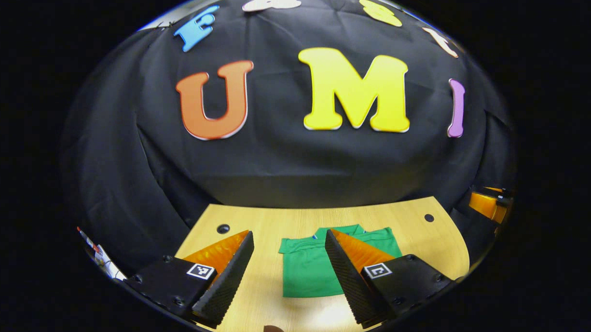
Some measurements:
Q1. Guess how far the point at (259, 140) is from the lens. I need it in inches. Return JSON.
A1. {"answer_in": 17.9}

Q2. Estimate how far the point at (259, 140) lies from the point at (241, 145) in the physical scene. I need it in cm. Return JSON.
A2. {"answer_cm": 6.2}

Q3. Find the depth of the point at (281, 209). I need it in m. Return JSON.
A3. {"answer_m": 0.580}

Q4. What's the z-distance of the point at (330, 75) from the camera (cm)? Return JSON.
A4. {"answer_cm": 35.4}

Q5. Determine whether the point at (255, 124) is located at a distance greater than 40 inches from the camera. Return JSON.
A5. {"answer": false}

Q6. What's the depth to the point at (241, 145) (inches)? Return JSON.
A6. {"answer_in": 18.3}

